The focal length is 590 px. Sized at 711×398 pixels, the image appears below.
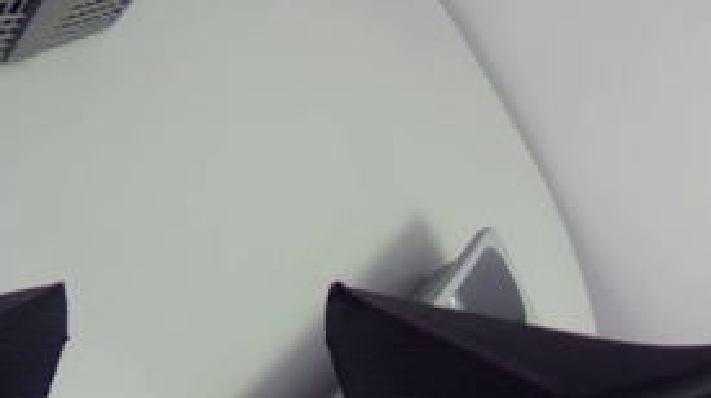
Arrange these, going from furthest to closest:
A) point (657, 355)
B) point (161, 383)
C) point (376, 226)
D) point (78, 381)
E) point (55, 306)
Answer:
point (376, 226), point (161, 383), point (78, 381), point (55, 306), point (657, 355)

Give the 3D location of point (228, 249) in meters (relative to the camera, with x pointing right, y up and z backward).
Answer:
(-0.071, -0.029, -0.329)

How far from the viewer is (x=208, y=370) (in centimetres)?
29.1

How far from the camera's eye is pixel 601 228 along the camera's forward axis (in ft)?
2.467

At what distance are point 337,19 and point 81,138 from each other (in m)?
0.291

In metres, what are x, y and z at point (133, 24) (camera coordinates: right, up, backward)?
(-0.134, 0.108, -0.331)

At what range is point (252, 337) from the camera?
12.62 inches

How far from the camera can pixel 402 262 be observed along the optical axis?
0.447m

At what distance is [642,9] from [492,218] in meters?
0.314

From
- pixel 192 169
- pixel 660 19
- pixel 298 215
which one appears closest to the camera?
pixel 192 169

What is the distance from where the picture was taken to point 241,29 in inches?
15.96

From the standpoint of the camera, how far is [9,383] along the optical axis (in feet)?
0.259

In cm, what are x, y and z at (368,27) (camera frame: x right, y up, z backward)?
(1.6, 16.1, -54.2)

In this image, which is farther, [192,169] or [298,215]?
[298,215]

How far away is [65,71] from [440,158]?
1.171 feet

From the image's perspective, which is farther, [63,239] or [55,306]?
[63,239]

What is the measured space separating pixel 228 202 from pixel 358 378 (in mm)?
256

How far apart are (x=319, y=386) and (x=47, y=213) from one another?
7.43 inches

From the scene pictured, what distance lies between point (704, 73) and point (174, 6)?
1.969ft

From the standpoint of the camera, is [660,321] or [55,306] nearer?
[55,306]

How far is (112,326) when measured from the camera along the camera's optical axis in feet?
0.850

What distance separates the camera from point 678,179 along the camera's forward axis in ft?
2.210

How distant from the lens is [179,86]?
0.342 m
